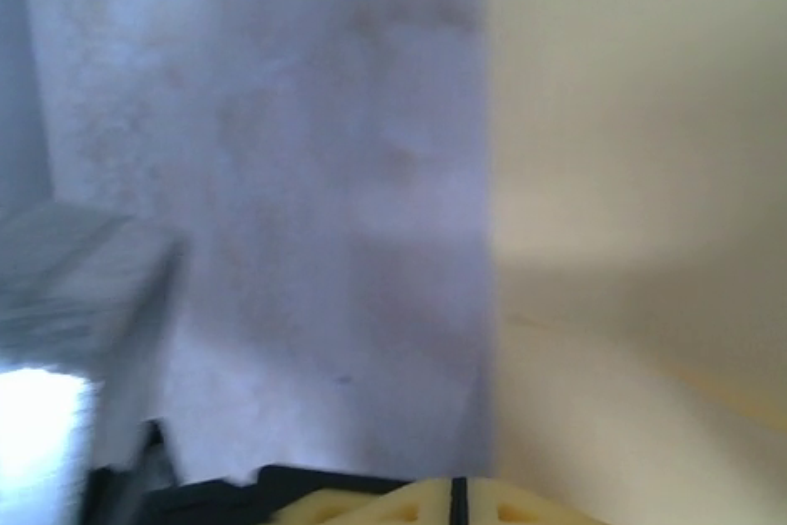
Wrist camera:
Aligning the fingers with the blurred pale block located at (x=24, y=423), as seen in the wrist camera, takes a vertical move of 0.8 inches up.
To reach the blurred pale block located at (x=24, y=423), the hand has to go left.
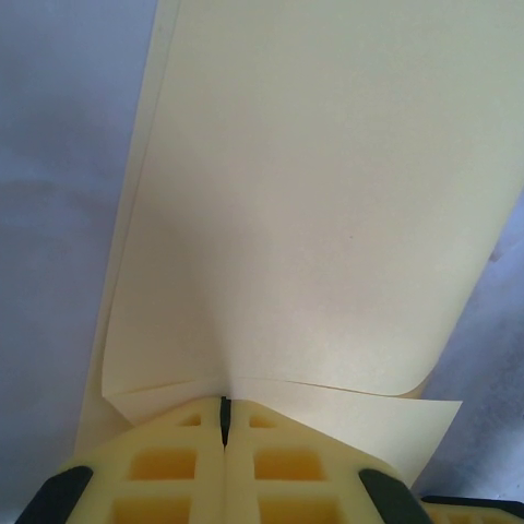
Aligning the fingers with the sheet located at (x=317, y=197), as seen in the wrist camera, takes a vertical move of 1.8 inches up.
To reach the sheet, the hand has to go right.
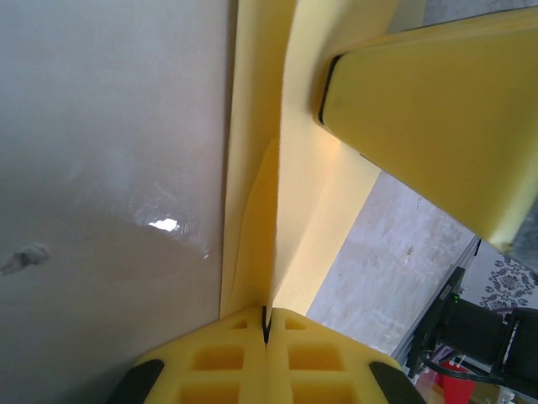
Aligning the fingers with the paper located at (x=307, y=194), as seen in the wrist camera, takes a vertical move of 1.4 inches up.
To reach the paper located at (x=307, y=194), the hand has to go right.
